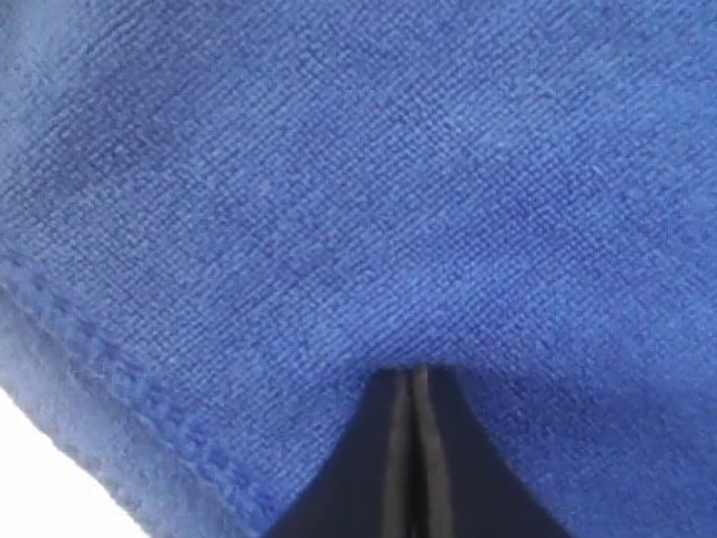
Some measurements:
Operator: How far from the camera would you say the surface at (475, 229) is? Tell me briefly.
Robot: Roughly 0.112 metres.
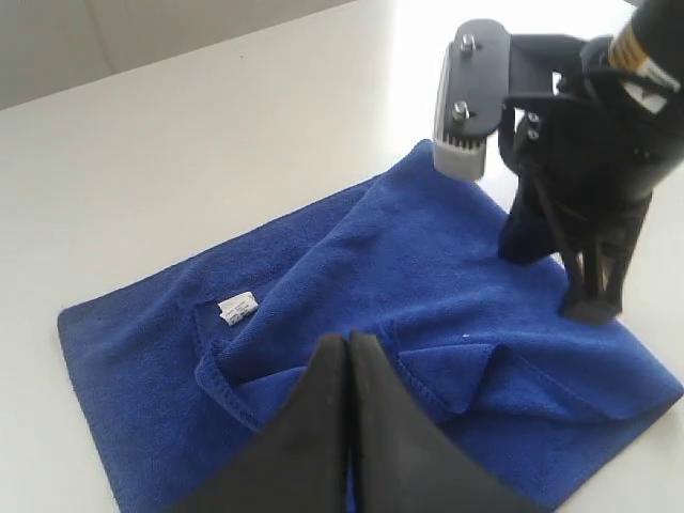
Operator: How far from the camera would you say the surface at (466, 482) is? Tell me briefly.
Robot: Roughly 0.065 metres.
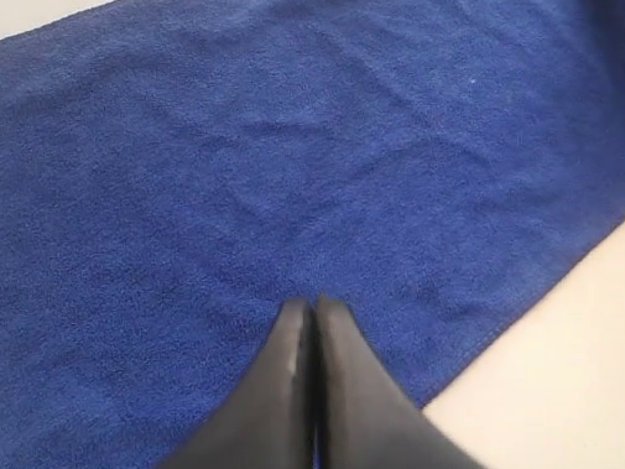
Operator: How far from the camera would you say the surface at (208, 262) is? Tell me briefly.
Robot: Roughly 0.308 metres.
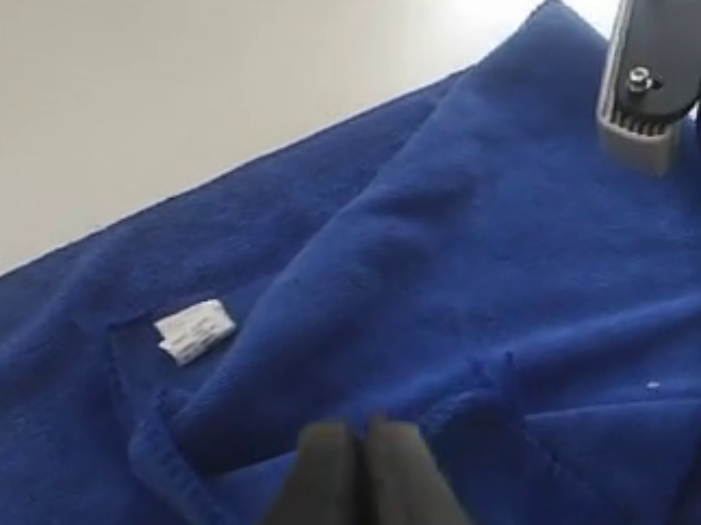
Operator: How far from the camera would you say the white tag at (192, 330) is? Tell me briefly.
Robot: Roughly 0.406 metres.
